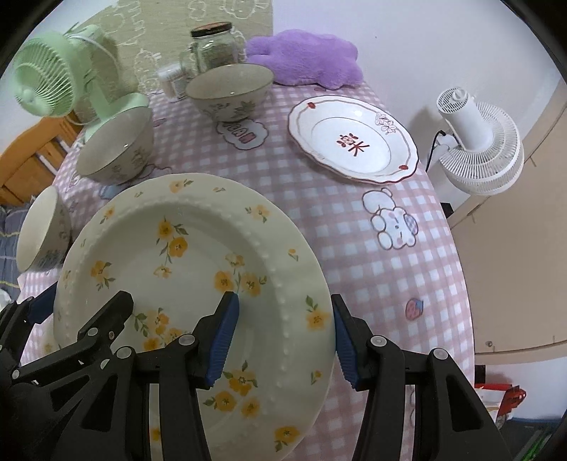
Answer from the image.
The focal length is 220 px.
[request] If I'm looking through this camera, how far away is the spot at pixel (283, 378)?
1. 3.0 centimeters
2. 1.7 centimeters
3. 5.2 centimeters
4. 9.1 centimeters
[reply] 4
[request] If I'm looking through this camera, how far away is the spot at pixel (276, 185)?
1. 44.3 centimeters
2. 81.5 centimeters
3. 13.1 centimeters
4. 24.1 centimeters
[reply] 4
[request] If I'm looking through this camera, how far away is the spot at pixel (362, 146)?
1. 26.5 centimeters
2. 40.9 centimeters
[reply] 1
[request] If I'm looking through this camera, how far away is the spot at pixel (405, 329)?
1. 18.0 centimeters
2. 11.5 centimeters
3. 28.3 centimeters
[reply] 1
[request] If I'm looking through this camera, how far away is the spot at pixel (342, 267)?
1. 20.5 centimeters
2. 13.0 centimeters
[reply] 1
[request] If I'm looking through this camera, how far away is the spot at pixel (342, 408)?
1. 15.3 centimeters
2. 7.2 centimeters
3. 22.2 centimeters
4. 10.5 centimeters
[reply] 1
